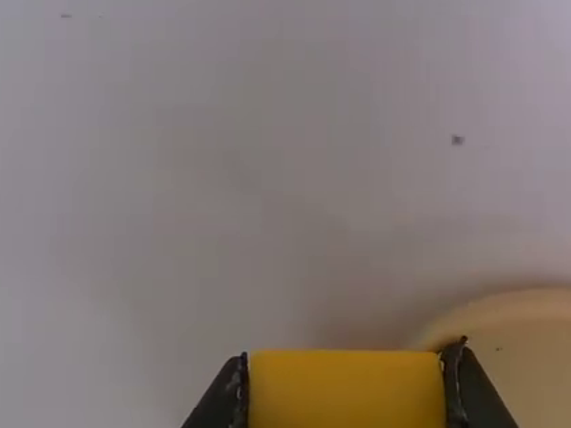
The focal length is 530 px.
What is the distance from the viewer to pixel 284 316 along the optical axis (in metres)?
0.12

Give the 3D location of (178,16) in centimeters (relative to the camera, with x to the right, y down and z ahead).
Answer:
(-2.0, -3.7, 9.9)

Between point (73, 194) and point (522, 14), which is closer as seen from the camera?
point (522, 14)

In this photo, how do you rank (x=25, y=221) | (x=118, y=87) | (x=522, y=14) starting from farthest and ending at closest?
(x=25, y=221)
(x=118, y=87)
(x=522, y=14)

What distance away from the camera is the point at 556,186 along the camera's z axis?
0.297 feet

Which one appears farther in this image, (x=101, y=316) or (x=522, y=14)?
(x=101, y=316)

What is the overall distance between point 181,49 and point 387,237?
5.4cm

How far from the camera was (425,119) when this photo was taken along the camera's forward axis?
0.09 metres

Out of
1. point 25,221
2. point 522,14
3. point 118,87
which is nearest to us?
point 522,14

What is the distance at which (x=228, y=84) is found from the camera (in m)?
0.10

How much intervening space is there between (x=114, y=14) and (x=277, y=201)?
0.05 m

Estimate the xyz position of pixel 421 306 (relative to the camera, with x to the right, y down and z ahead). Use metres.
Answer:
(0.027, 0.019, 0.106)

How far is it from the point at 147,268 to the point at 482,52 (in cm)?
8.5

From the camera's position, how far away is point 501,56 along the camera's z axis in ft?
0.28

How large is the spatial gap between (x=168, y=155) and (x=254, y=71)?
0.03 metres

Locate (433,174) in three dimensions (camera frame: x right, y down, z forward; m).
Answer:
(0.027, -0.007, 0.096)

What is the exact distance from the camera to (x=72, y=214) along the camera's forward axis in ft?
0.41

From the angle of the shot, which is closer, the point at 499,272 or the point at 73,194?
the point at 499,272

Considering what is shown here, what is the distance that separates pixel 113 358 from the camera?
0.454ft

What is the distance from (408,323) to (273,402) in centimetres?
4.2

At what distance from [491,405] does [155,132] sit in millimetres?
80

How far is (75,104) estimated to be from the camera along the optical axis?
0.11m

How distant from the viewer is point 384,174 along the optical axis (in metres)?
0.10
